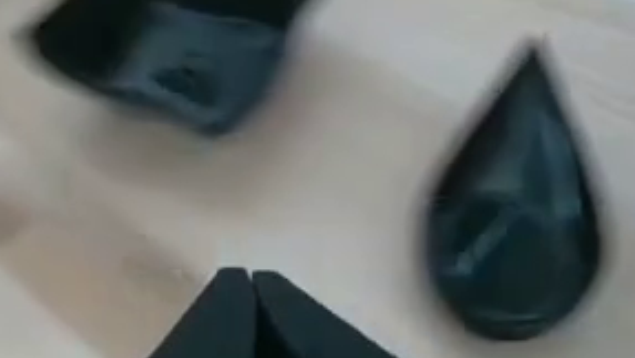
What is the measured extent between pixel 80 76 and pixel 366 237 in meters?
0.11

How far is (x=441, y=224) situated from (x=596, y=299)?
0.05 metres

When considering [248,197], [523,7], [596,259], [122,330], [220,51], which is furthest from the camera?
[122,330]

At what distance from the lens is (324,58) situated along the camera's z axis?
0.28m

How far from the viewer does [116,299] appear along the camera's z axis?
15.08 inches

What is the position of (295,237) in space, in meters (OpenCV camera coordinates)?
(-0.008, 0.019, 0.243)

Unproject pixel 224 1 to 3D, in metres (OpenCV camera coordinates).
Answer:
(-0.036, -0.069, 0.280)

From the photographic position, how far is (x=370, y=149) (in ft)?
0.86

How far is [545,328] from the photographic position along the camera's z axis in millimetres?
220

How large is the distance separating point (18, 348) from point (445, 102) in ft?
0.83

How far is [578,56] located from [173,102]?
0.498 feet

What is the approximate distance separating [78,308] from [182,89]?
17.6 cm

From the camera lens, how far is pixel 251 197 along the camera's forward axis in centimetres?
25.1

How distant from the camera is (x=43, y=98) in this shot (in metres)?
0.27

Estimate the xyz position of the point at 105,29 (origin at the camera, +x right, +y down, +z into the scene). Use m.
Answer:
(-0.080, -0.057, 0.263)

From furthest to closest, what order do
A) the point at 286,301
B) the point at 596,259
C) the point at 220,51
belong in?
the point at 220,51, the point at 596,259, the point at 286,301

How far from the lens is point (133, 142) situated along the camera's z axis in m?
0.26

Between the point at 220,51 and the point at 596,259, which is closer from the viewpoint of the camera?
the point at 596,259

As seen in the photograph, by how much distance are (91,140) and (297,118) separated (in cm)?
7.7

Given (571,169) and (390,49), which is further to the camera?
(390,49)

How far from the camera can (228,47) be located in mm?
277

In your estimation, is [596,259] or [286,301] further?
[596,259]

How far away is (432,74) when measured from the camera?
0.28 m
